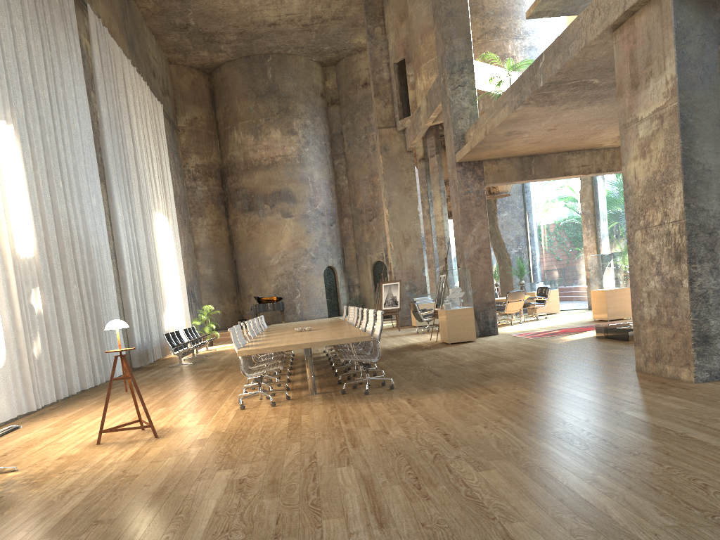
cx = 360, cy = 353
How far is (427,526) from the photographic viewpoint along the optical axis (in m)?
3.30

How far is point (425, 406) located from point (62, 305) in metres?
7.39

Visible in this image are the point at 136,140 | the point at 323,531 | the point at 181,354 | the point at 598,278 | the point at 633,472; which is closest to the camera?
the point at 323,531

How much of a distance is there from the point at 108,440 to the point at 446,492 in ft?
14.3

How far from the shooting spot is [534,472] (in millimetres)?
4003

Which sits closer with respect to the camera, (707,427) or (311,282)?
(707,427)

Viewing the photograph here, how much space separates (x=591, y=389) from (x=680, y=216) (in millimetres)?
1922

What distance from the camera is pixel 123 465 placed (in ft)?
17.9

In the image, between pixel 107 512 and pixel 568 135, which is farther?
pixel 568 135

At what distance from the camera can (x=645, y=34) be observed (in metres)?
6.33

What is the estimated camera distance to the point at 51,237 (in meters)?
10.7

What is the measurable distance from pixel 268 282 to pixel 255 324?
15520mm

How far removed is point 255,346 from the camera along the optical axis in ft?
25.0

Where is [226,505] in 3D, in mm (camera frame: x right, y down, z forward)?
(-868, 992, 4024)

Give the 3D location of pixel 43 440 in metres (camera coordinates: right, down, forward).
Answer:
(-3.65, 1.00, 7.13)

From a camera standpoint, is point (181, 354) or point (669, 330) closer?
point (669, 330)

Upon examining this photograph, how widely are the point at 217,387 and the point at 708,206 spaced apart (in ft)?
24.2

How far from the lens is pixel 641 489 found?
348 centimetres

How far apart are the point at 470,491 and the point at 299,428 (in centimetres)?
274

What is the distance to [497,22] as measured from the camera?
52.4 ft

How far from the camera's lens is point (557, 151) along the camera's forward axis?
44.2 feet

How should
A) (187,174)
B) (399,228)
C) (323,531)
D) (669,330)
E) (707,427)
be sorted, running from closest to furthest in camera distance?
(323,531) < (707,427) < (669,330) < (399,228) < (187,174)

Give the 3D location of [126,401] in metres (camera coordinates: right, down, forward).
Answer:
(-3.66, 0.75, 9.66)
